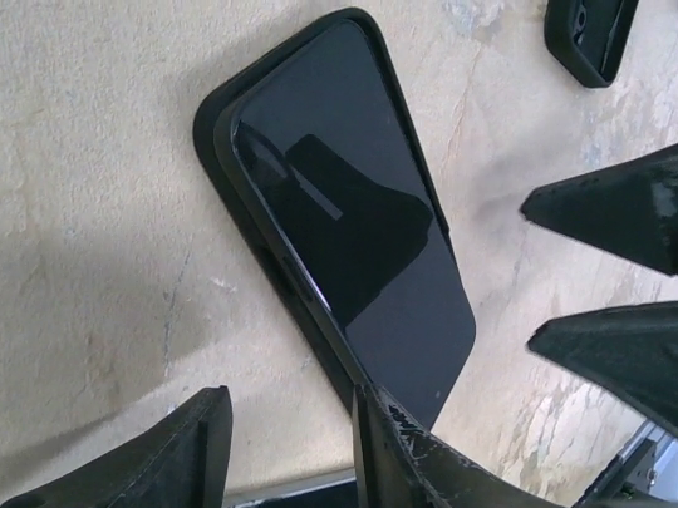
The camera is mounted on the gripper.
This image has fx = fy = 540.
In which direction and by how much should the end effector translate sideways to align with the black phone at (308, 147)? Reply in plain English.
0.4 centimetres to the right.
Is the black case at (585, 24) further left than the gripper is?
no
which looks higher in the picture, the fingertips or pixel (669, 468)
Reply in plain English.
In the picture, the fingertips appear higher than pixel (669, 468).
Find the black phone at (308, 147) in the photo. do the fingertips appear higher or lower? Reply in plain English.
In the photo, the fingertips appear lower than the black phone at (308, 147).
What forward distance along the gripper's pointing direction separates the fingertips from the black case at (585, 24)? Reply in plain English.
Approximately 21.0 centimetres.
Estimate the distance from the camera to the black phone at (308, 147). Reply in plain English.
16.4 centimetres from the camera.
